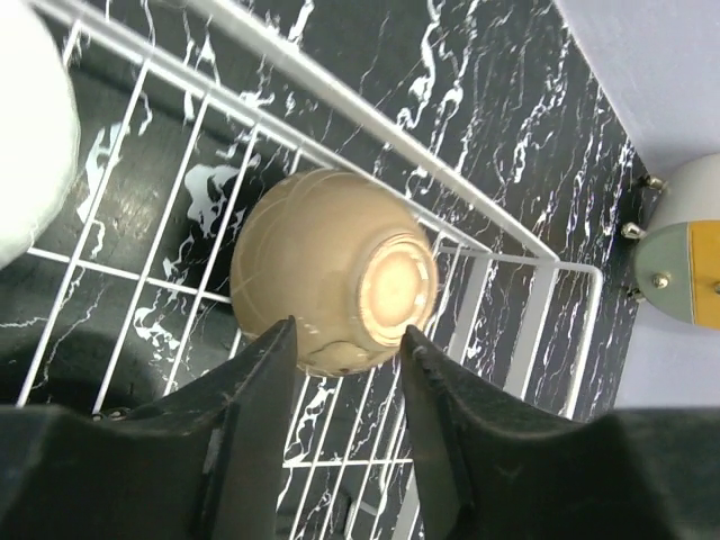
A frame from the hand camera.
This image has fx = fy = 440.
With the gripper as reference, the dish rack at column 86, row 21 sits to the left.
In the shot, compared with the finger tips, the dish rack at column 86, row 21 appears higher.
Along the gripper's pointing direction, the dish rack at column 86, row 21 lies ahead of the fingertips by 8.8 cm.
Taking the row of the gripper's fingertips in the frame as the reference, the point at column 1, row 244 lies above it.
